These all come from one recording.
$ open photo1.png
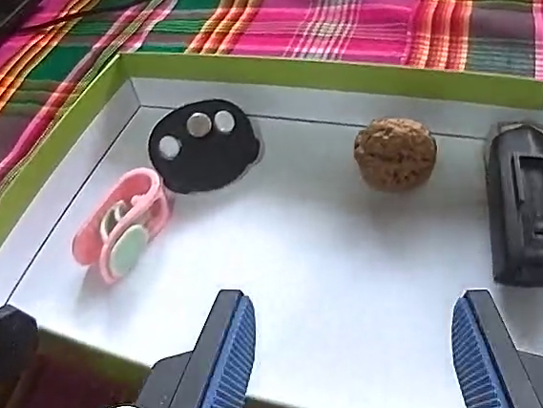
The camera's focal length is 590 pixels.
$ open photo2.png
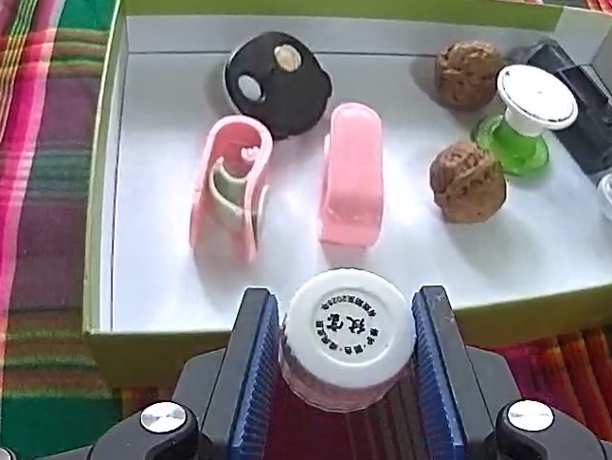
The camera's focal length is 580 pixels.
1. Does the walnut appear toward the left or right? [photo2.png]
Right.
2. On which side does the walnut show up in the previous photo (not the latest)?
Right.
